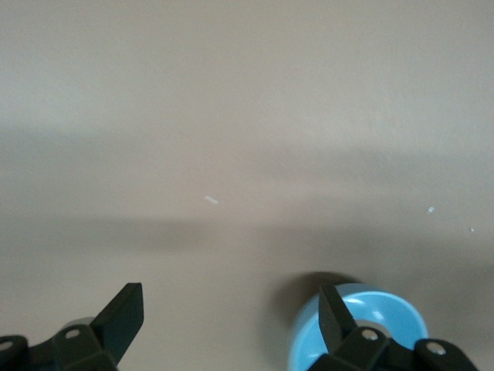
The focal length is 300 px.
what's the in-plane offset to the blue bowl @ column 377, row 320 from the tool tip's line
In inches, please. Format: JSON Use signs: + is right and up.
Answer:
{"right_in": 5.5, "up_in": -3.3}
